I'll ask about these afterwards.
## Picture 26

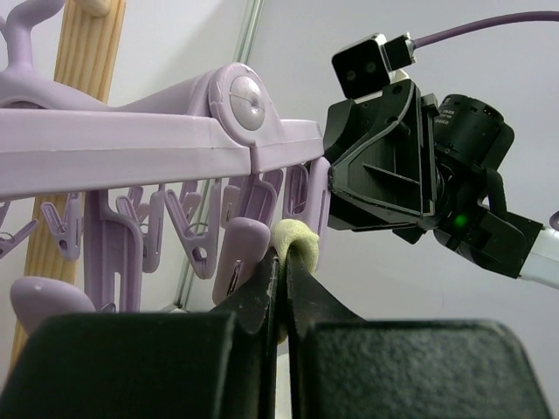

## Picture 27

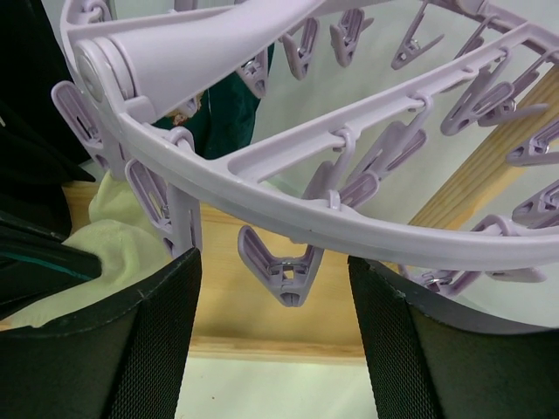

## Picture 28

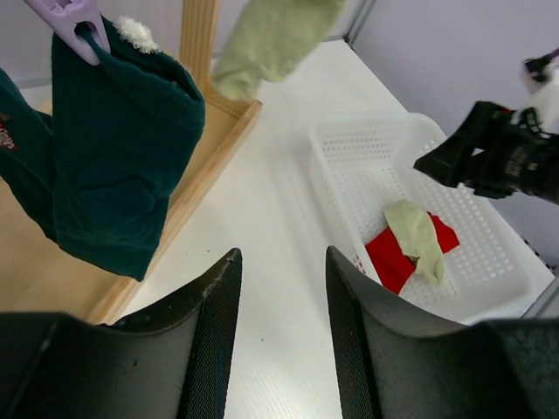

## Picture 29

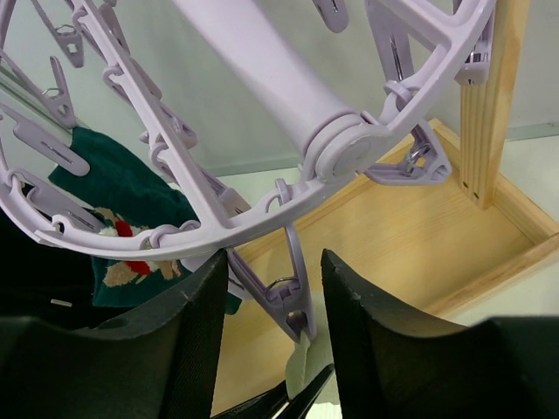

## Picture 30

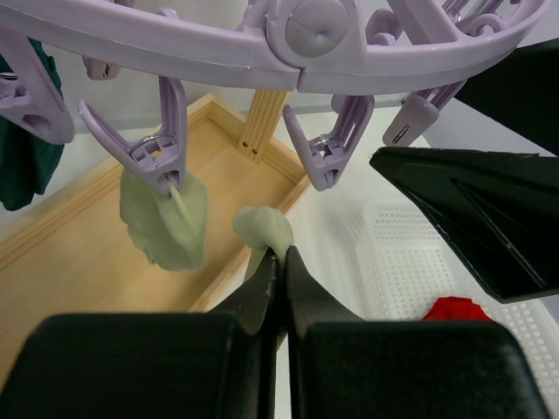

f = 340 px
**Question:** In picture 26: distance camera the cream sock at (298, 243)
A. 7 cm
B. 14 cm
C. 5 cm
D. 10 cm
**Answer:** B

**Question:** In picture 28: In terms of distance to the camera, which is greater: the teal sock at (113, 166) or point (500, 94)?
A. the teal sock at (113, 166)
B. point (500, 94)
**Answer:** B

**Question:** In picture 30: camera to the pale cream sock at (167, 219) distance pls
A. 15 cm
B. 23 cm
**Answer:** A

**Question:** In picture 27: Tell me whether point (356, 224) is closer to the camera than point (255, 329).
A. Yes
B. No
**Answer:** A

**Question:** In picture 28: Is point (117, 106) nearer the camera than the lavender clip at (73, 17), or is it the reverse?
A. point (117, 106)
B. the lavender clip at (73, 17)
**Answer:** B

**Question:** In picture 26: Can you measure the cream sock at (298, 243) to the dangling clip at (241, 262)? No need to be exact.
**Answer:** 3 cm.

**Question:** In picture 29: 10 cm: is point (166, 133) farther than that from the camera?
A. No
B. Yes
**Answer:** B

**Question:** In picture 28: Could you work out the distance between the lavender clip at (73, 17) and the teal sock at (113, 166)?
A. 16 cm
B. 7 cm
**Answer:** B

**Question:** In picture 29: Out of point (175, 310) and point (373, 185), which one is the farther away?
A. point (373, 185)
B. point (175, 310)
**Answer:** A

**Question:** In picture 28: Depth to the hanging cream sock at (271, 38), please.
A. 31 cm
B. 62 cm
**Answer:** A

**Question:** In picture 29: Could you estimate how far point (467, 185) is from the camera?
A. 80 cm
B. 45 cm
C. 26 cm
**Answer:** B

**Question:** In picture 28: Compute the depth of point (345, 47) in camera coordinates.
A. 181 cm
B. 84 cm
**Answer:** B

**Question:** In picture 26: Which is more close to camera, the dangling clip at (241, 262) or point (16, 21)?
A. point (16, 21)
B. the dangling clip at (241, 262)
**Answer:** B

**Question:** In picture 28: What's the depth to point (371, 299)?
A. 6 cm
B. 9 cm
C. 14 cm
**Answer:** B

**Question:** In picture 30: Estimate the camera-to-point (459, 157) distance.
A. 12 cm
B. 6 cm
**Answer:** A

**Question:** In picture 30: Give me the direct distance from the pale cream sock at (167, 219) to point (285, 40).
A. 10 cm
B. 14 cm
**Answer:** A

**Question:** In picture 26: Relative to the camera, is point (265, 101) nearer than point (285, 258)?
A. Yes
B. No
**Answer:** A

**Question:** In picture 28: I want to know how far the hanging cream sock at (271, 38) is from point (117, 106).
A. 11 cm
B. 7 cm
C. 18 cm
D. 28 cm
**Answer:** C

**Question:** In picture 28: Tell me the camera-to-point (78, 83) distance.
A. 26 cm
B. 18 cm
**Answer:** B

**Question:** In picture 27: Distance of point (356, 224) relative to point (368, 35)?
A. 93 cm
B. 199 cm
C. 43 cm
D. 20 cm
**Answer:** C

